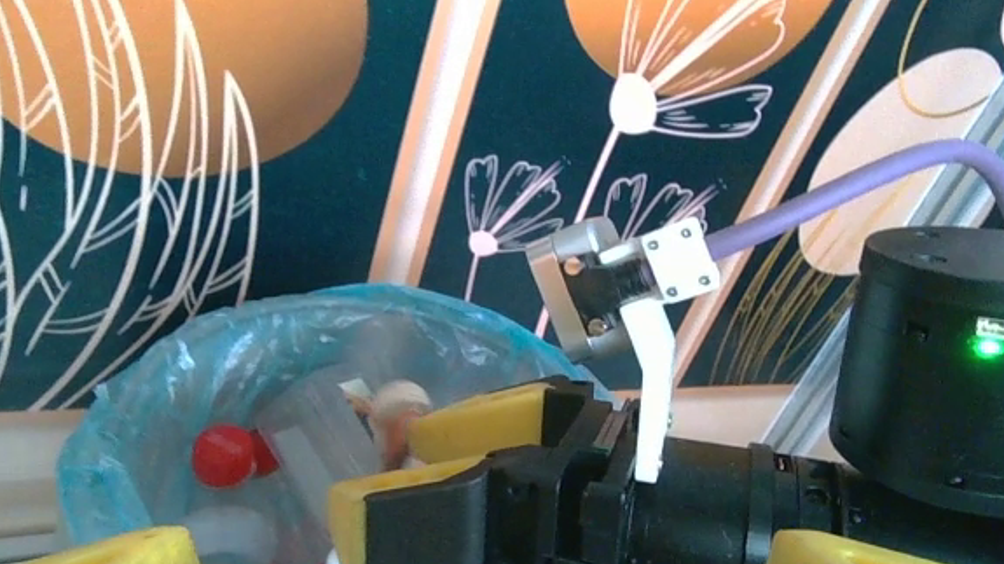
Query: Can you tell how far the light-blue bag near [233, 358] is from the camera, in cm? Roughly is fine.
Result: I'd say 38 centimeters.
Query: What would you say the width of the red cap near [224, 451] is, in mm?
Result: 30 millimeters or so.
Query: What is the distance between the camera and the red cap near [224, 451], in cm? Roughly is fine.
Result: Estimated at 35 centimeters.
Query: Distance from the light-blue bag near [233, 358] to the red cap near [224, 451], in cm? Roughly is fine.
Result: Somewhere around 5 centimeters.
